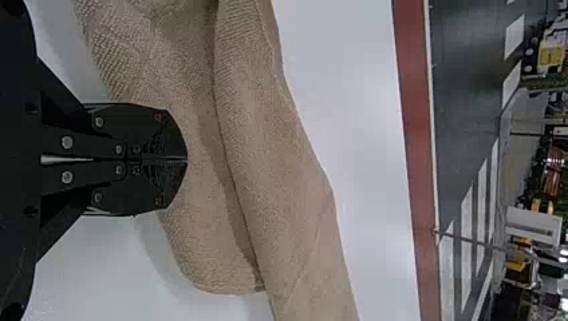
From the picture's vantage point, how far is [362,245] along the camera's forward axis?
444 millimetres

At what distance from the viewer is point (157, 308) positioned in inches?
8.73

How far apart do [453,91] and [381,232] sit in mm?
3402

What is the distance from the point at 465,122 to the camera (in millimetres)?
3737

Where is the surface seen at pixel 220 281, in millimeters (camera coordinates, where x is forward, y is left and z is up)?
(245, 54, -104)

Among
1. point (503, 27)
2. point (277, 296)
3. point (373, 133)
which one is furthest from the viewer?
point (503, 27)

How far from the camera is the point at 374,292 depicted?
49.2 cm

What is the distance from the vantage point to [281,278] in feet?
0.91

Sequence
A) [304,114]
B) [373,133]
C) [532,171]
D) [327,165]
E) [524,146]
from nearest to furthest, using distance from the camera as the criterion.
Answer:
1. [304,114]
2. [327,165]
3. [373,133]
4. [524,146]
5. [532,171]

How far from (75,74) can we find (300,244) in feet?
0.77

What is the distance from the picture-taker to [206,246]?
0.768ft

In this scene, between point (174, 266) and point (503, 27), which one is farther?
point (503, 27)

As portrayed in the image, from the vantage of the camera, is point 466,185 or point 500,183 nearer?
point 466,185

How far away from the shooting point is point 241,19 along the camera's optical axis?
22.0 centimetres

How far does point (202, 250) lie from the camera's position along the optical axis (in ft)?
0.76

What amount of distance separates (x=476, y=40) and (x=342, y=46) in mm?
4411

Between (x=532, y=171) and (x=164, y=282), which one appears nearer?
(x=164, y=282)

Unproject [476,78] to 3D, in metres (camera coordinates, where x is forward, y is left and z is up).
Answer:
(3.902, -2.607, 1.103)

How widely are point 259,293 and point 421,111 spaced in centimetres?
275.4

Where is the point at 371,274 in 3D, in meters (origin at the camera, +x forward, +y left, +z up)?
(0.479, -0.145, -0.192)

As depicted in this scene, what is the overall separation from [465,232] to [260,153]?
201.02 inches

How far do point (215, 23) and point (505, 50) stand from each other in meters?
6.61

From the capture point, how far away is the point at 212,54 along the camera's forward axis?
8.65 inches
